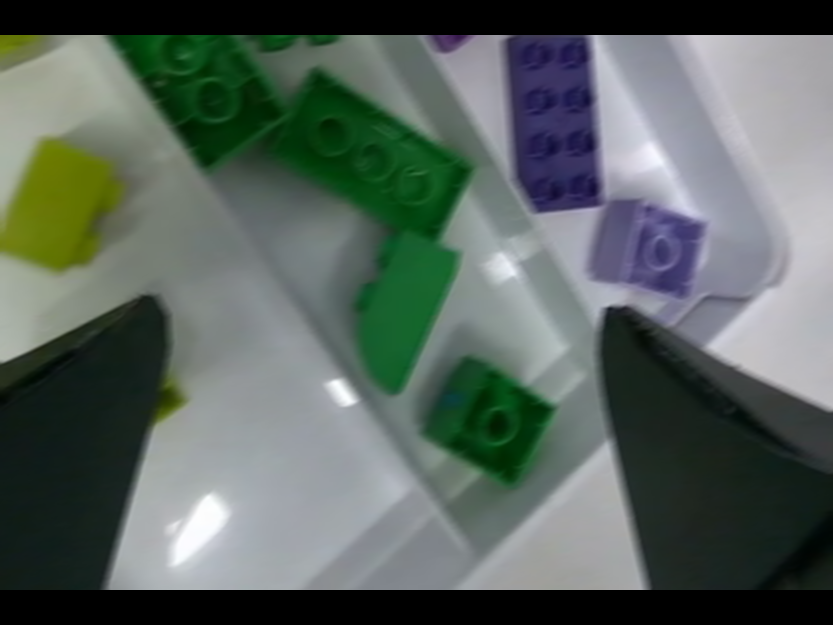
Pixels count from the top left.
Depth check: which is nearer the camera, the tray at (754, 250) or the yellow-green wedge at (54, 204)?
yellow-green wedge

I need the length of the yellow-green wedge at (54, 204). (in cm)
3.1

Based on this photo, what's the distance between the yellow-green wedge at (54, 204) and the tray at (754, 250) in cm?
24.3

